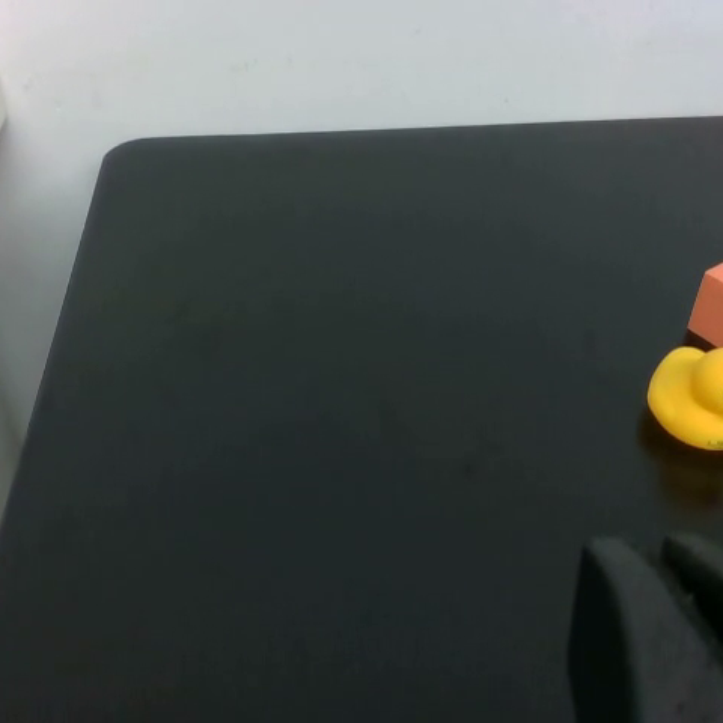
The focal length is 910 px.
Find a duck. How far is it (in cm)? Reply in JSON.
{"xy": [708, 396], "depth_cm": 40.7}
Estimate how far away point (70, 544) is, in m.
0.38
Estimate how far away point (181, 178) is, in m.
0.62
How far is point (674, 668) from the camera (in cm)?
8.3
